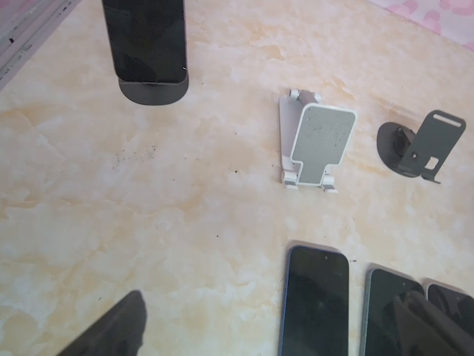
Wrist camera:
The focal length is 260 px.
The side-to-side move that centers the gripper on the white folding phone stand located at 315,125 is 5.2 cm right.
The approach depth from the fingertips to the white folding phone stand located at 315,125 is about 20.5 cm.
